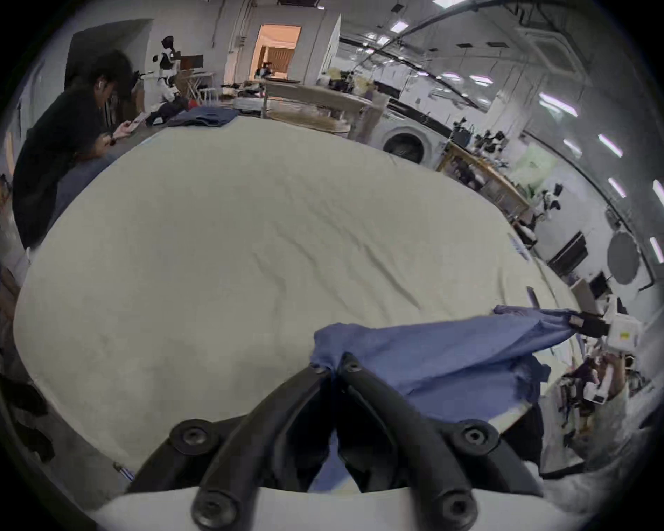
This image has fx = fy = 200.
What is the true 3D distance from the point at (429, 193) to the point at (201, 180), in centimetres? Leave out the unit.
75
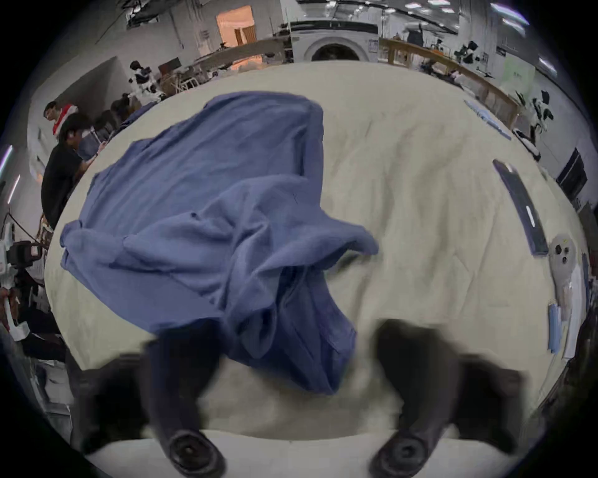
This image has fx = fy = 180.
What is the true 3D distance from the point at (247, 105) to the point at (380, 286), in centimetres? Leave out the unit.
25
